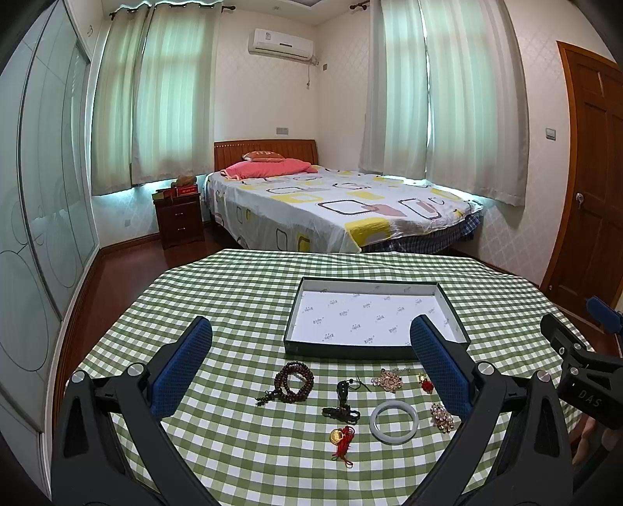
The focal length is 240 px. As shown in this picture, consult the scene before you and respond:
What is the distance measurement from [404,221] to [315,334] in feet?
2.327

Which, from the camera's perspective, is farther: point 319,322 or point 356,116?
point 356,116

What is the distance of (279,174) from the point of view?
222.3cm

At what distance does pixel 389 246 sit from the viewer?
918 millimetres

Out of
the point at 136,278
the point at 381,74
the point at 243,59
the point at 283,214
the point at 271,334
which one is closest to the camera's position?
the point at 271,334

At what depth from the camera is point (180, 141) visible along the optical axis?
197.6cm

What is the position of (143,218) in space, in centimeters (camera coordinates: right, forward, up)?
(-176.1, 204.5, 34.3)

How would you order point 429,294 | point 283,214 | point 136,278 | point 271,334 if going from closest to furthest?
1. point 271,334
2. point 429,294
3. point 283,214
4. point 136,278

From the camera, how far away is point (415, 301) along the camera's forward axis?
19.98 inches

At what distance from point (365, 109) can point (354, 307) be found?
243.3 cm

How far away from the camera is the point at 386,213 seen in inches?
37.96

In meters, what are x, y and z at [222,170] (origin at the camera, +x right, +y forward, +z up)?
(-0.907, 2.213, 0.815)

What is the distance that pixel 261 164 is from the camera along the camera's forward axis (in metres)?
2.226

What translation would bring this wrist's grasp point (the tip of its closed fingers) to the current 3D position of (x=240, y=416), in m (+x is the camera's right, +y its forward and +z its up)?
(-0.098, 0.132, -0.192)

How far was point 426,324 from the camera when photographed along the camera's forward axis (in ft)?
0.320

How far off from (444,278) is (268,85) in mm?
2877

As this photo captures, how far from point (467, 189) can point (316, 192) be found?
1.188 m

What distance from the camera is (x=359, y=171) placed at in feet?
8.179

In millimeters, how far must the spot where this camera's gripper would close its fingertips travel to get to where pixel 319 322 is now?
341

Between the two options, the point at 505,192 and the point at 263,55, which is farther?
the point at 263,55

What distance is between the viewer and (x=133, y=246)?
6.650 feet

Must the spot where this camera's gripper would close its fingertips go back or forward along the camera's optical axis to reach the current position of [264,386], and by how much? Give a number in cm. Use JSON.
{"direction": "forward", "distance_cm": 18.4}

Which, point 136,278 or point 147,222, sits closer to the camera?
point 136,278

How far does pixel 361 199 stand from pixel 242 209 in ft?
2.467

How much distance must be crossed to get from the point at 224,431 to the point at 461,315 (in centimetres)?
51.2

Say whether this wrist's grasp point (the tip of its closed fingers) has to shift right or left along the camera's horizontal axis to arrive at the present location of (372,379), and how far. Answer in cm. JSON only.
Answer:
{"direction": "right", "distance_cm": 9.4}

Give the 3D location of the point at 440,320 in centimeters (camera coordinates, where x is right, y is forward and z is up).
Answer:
(27.3, 44.4, -14.7)
